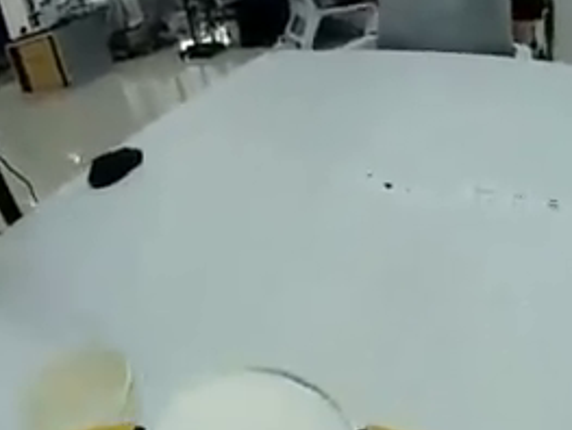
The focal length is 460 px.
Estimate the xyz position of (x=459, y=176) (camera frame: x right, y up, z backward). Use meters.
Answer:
(0.216, 0.046, -0.537)

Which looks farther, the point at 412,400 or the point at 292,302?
the point at 292,302

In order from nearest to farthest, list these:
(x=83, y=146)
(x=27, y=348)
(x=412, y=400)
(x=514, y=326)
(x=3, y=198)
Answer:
(x=412, y=400) → (x=514, y=326) → (x=27, y=348) → (x=3, y=198) → (x=83, y=146)

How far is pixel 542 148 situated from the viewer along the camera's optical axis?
565 millimetres

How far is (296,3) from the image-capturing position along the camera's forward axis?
6.987ft

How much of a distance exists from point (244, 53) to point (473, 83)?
3.492 m

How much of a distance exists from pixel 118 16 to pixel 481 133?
5111 mm

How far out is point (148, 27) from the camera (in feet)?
15.873

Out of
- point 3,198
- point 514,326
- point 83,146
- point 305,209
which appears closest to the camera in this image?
point 514,326

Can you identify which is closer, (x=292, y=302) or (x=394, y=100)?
(x=292, y=302)

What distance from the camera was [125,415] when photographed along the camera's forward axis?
0.205 m

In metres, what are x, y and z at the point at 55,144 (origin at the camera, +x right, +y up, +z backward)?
(-1.651, 0.508, -2.961)

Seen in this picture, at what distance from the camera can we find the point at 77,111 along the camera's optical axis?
354.1 cm

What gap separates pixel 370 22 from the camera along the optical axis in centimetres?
202.2

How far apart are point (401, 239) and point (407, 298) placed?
8.5 cm

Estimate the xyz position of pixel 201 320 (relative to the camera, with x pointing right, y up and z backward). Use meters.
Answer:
(-0.076, -0.097, -0.404)

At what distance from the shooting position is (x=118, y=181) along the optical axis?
672mm

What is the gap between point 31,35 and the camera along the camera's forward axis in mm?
4101

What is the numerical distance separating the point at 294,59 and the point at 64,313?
848 millimetres

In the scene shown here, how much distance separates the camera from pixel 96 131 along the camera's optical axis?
2.991 m

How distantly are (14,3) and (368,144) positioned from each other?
6591 mm

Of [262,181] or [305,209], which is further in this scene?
[262,181]

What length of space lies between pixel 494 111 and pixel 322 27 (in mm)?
1563
